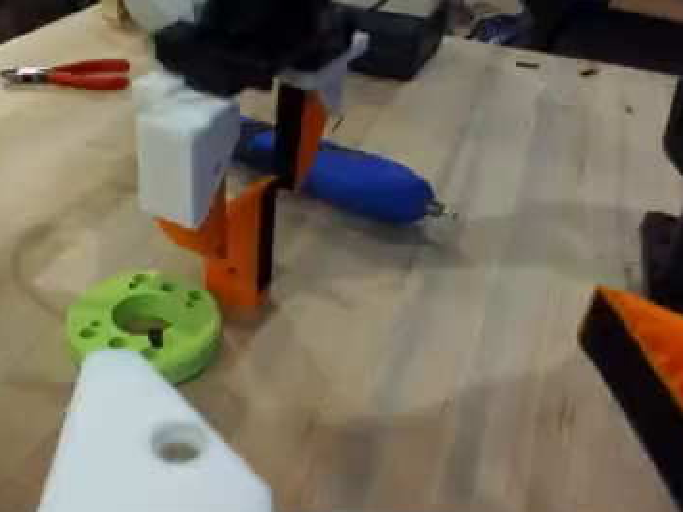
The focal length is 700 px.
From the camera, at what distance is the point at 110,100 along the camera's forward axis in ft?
2.267

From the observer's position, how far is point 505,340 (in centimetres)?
45.1

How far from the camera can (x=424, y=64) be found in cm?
85.9

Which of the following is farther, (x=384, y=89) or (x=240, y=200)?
(x=384, y=89)

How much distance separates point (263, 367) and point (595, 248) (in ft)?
0.950

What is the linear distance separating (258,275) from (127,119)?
30.5cm

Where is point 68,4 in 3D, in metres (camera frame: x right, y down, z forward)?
(-1.047, -0.964, 2.604)

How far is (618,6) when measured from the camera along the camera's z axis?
5.637ft

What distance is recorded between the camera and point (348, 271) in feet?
1.618

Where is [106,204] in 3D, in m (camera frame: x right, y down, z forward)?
(-0.183, -0.041, 0.529)

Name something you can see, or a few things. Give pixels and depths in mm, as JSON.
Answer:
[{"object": "holder", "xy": [192, 332], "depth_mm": 390}]

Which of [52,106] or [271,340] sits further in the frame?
[52,106]

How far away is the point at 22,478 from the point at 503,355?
28.2 cm

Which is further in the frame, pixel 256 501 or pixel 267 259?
pixel 267 259

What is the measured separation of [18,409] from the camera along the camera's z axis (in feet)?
1.159

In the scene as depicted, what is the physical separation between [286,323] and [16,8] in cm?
247.7

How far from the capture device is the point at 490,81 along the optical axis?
836mm

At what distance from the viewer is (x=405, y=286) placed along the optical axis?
486 millimetres
